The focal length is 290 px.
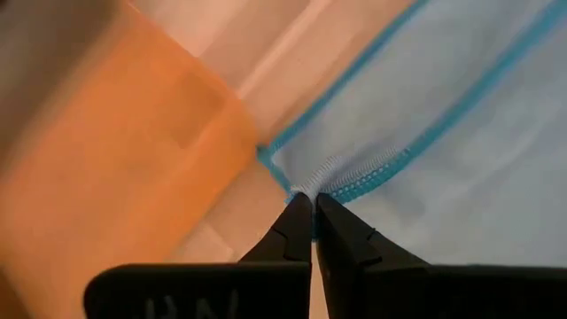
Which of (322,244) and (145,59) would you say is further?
(145,59)

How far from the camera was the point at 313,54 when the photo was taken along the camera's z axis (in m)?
0.212

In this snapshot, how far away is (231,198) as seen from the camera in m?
0.210

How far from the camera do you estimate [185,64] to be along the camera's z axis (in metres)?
0.235

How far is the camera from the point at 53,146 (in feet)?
0.816

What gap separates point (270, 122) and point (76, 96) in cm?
18.2

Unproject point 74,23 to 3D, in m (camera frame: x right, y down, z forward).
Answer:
(-0.198, -0.130, 0.265)

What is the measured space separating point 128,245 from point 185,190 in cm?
6.3

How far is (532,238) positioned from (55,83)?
0.380 meters

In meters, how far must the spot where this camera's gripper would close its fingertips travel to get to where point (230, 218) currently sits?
0.112

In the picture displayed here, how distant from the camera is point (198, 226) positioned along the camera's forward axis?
211 mm

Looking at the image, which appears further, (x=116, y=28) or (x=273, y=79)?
(x=116, y=28)

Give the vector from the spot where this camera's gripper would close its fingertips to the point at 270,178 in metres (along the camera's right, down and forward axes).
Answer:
(-0.021, -0.008, 0.096)

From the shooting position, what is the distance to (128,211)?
0.224 meters

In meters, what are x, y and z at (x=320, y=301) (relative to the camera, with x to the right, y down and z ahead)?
(0.022, 0.090, 0.185)

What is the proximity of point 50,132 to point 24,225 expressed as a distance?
83 mm

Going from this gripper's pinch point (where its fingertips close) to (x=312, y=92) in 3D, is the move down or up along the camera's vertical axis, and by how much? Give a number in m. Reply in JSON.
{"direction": "up", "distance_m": 0.070}

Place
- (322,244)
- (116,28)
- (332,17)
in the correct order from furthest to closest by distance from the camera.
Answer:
(116,28) → (332,17) → (322,244)

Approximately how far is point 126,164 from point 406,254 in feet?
0.752

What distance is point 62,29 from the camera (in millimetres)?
267

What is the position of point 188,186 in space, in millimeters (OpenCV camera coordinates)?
(-74, 18, 217)

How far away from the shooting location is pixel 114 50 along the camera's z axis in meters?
0.253

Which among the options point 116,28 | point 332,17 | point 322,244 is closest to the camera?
point 322,244

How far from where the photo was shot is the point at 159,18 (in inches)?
9.88

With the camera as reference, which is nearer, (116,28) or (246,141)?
(246,141)

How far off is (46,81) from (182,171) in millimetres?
167

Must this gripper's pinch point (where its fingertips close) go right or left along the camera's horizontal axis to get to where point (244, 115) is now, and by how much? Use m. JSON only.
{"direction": "left", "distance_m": 0.042}
